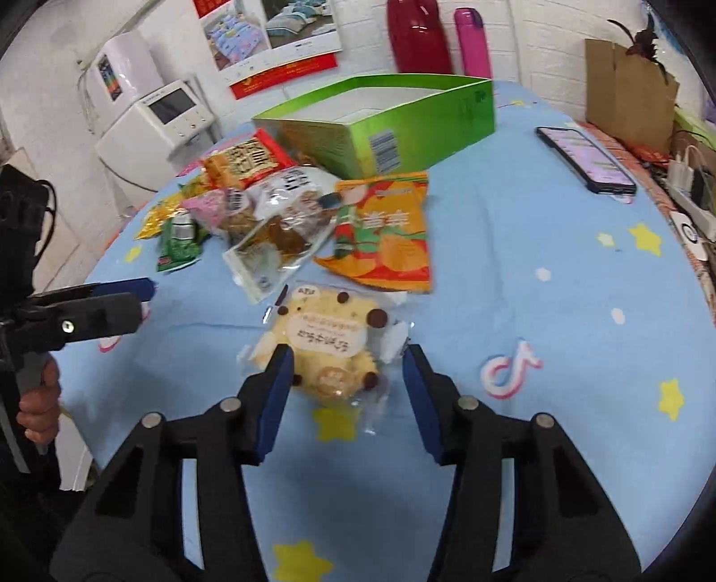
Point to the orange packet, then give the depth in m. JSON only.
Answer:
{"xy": [385, 233], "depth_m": 0.179}

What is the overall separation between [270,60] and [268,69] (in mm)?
31

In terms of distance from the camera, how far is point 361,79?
0.410 m

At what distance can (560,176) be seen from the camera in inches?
7.58

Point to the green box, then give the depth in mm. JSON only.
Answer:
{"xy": [385, 121], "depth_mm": 195}

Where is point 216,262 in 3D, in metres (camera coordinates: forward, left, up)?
(0.242, 0.123, 0.020)

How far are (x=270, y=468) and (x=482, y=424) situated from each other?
10.5 cm

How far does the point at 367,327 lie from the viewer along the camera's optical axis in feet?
0.389

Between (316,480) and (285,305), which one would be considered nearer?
(316,480)

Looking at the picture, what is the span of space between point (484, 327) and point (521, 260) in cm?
5.7

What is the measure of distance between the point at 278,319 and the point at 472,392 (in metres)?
0.102

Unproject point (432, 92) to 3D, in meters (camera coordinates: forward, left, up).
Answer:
(0.314, -0.124, 0.277)

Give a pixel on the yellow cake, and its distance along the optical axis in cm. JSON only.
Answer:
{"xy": [331, 345], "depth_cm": 11.6}

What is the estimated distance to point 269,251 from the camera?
214mm

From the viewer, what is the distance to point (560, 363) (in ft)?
0.342

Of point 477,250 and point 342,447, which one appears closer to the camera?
point 342,447

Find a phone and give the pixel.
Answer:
[584,155]

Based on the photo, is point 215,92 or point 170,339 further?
point 215,92

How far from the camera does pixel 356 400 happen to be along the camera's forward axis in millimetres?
123

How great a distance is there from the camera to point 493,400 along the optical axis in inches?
4.21

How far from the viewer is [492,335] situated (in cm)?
12.8
